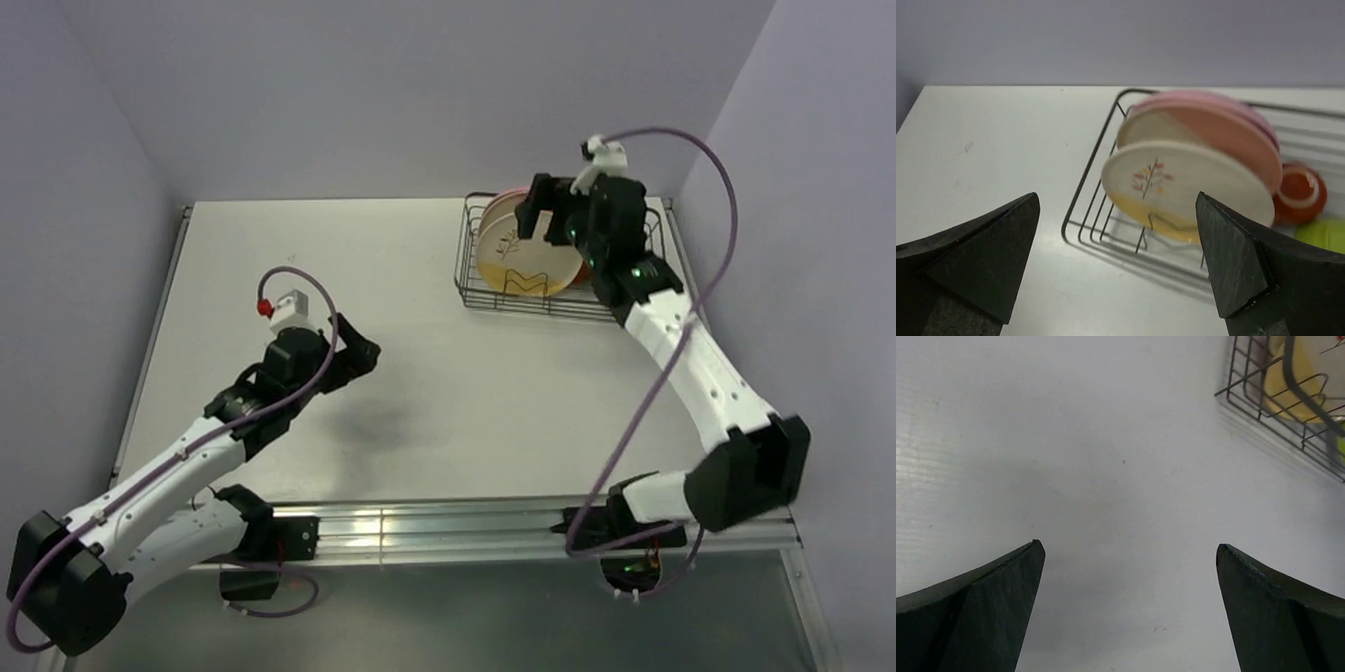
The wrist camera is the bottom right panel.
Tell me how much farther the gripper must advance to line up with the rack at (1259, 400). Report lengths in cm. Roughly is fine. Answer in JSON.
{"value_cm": 32}
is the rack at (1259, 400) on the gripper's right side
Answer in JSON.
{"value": true}
